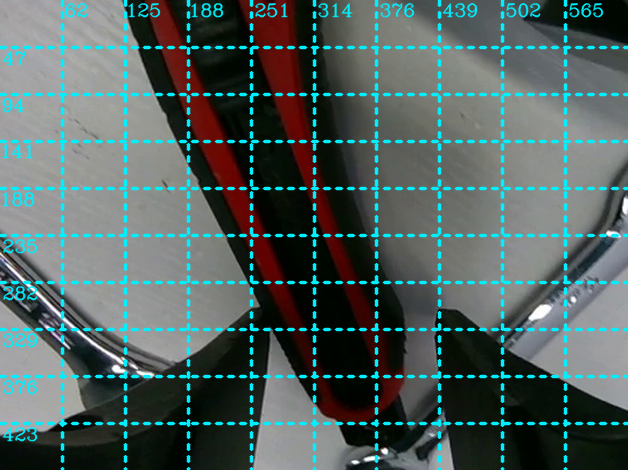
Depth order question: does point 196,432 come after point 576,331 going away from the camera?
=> nope
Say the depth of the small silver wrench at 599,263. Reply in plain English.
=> Estimated at 13.8 cm.
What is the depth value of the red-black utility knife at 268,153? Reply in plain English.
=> The red-black utility knife at 268,153 sits about 12.3 cm away.
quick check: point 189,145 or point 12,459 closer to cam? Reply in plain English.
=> Point 12,459 is closest.
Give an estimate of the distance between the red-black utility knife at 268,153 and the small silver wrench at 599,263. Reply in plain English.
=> Around 9.1 cm, point to point.
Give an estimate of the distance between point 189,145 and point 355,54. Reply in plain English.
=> Looks like 4.2 cm.
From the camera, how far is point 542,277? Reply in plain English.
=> Looks like 14.4 cm.
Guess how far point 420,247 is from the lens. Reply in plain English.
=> Roughly 14.3 cm from the viewpoint.
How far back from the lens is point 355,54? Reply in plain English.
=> The depth is 12.4 cm.
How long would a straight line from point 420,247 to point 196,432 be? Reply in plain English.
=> My estimate is 8.1 cm.
